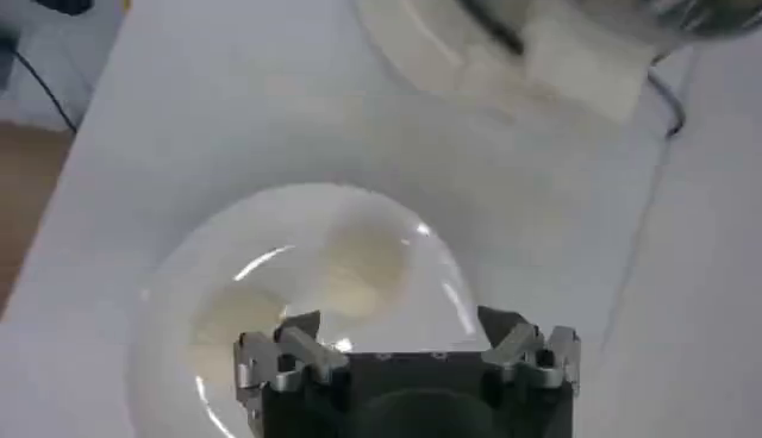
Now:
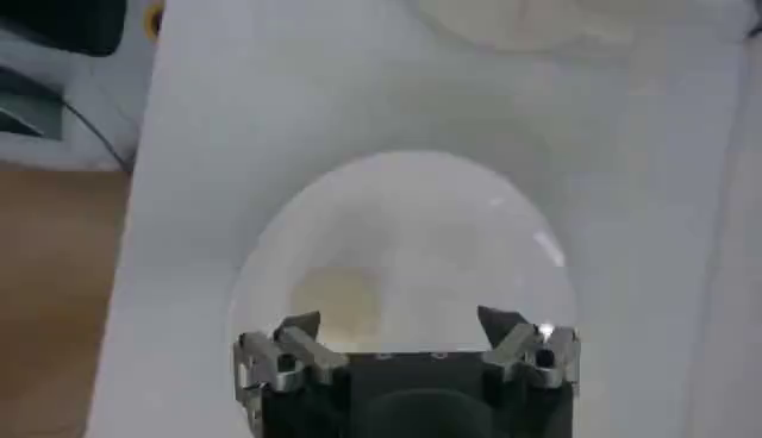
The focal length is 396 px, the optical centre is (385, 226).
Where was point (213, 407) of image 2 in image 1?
[105, 396]
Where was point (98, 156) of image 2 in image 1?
[44, 114]
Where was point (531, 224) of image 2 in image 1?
[445, 268]
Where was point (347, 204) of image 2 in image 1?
[276, 221]
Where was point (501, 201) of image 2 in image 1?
[421, 243]
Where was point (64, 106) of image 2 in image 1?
[16, 58]
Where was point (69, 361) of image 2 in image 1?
out of view
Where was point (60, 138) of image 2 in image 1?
[5, 88]
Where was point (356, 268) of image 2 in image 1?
[275, 282]
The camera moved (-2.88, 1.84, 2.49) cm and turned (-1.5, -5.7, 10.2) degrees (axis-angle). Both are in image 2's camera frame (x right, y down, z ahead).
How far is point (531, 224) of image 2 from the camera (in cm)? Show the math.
In image 1: (445, 268)
Lens distortion: small
Without the rotation = (445, 268) rotated by (1.5, 5.7, -10.2) degrees = (491, 243)
Parallax in x = 491 − 531 = -40 px
Pixels from centre = 491 − 385 = 106 px
Depth = (focal length × move right − pixels from centre × move ahead) / parallax = (396 × (-2.88) − 106 × 2.49) / (-40) = (-1140.48 − 263.94) / (-40) = -1404.42 / (-40) = 35.1 cm
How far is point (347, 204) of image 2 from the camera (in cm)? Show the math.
In image 1: (276, 221)
Lens distortion: small
Without the rotation = (276, 221) rotated by (1.5, 5.7, -10.2) degrees = (317, 226)
Parallax in x = 317 − 347 = -30 px
Pixels from centre = 317 − 385 = -68 px
Depth = (focal length × move right − pixels from centre × move ahead) / parallax = (396 × (-2.88) − (-68) × 2.49) / (-30) = (-1140.48 − (-169.32)) / (-30) = -971.16 / (-30) = 32.4 cm
